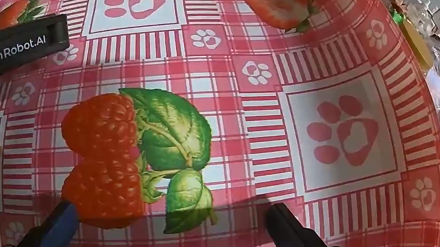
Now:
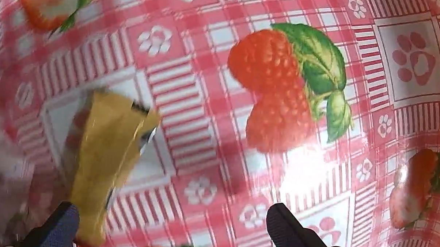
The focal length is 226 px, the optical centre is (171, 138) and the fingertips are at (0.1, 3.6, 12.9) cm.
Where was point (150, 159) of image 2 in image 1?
out of view
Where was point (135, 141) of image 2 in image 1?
out of view
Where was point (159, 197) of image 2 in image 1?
out of view
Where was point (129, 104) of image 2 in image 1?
out of view
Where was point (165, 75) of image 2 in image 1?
[17, 123]
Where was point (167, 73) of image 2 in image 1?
[19, 121]
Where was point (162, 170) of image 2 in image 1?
out of view
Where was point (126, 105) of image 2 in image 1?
out of view
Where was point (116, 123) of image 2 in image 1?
out of view
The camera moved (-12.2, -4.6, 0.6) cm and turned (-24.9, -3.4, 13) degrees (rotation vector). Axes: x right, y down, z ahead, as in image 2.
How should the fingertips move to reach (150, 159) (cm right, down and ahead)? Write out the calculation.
Match in image 1: out of view, so can't triangulate
Depth ~ 16.2 cm
Right of the camera = (x - centre x) * depth / focal length = (150 - 171) * 16.2 / 226 = -1.5 cm
Down from the camera = (y - centre y) * depth / focal length = (159 - 138) * 16.2 / 226 = 1.5 cm
Offset = (right, down, depth) - fingertips = (-1.5, 1.5, 16.2) - (0.1, 3.6, 12.9) = (-1.6, -2.1, 3.3) cm
If I closed now, would that point be between the fingertips? no
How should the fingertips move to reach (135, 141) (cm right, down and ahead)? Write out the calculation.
Match in image 1: out of view, so can't triangulate
Depth ~ 15.0 cm
Right of the camera = (x - centre x) * depth / focal length = (135 - 171) * 15.0 / 226 = -2.4 cm
Down from the camera = (y - centre y) * depth / focal length = (141 - 138) * 15.0 / 226 = 0.2 cm
Offset = (right, down, depth) - fingertips = (-2.4, 0.2, 15.0) - (0.1, 3.6, 12.9) = (-2.5, -3.4, 2.1) cm
If I closed now, would that point be between the fingertips? no
